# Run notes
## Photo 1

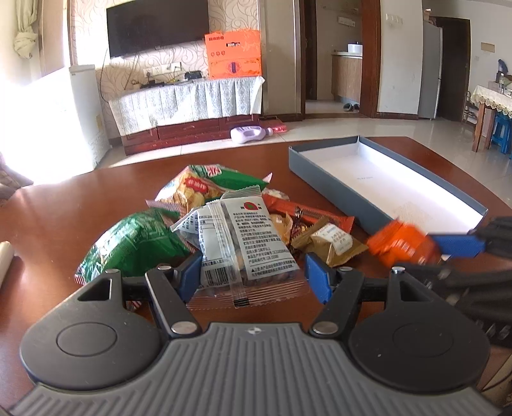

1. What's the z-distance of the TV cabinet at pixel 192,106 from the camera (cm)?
175.1 cm.
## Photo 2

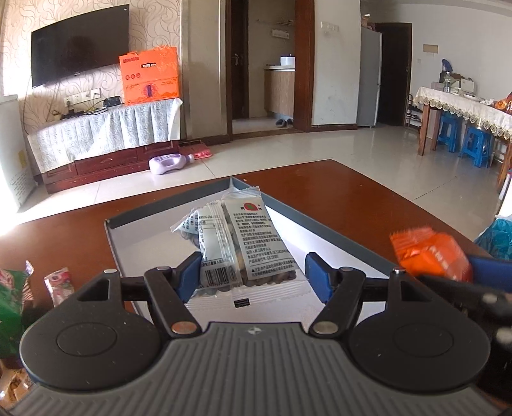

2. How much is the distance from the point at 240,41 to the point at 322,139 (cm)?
209.5 cm.
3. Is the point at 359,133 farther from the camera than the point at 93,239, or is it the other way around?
The point at 359,133.
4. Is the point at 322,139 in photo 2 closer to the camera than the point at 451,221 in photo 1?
No.
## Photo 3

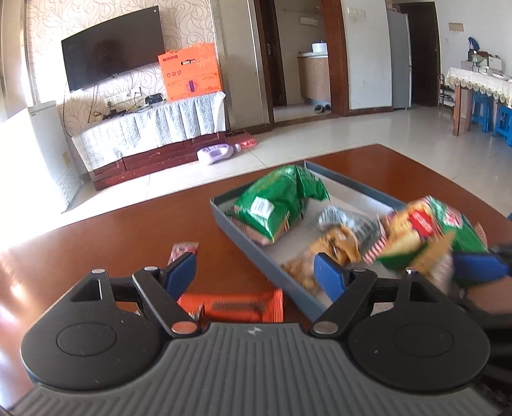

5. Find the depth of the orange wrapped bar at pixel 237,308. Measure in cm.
20.3 cm.
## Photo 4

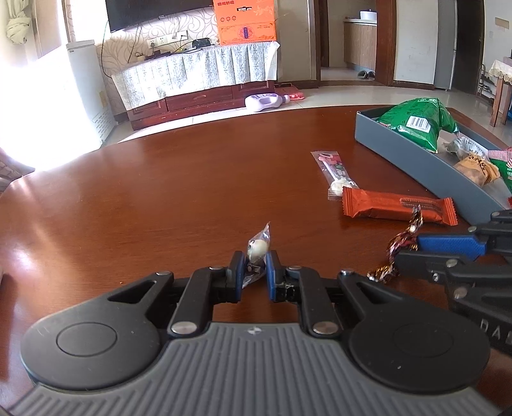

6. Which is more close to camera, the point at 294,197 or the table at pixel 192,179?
The point at 294,197.
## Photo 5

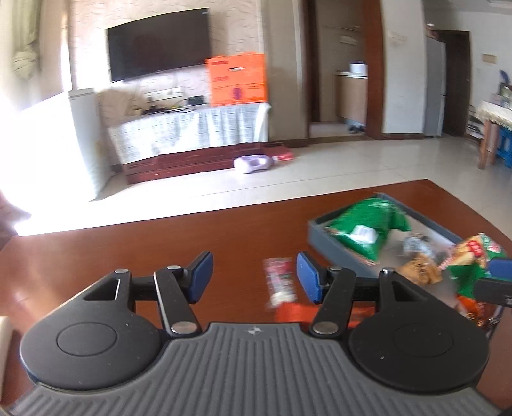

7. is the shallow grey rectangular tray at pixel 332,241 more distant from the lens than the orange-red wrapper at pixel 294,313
Yes.
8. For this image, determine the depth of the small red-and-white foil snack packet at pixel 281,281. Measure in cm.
29.2 cm.
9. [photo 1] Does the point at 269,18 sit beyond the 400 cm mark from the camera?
No.
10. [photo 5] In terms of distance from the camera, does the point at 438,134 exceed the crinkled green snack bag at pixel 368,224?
Yes.
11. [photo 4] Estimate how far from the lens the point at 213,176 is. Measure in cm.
26.8 cm.
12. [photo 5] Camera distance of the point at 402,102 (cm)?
248.6 cm.
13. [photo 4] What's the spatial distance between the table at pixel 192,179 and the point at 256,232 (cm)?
11.2 cm.
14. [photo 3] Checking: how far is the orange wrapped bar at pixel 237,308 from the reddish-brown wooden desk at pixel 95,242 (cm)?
28.3 cm.
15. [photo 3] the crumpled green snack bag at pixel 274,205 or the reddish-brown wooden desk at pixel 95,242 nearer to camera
The crumpled green snack bag.
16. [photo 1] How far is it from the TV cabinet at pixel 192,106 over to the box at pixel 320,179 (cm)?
168.7 cm.
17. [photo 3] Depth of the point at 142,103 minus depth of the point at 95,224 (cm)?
150.9 cm.
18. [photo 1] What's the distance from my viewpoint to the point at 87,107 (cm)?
152.9 cm.
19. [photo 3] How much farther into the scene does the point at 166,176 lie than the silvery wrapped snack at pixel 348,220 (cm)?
147.1 cm.
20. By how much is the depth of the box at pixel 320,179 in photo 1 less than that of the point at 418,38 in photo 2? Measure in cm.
267.2 cm.
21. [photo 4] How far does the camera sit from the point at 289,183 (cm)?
24.7 cm.
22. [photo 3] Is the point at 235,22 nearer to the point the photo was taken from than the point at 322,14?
Yes.
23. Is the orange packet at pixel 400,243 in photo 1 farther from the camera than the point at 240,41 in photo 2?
No.
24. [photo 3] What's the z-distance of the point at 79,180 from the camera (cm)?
187.2 cm.
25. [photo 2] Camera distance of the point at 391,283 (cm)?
8.2 cm.
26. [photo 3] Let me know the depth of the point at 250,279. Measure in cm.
24.7 cm.
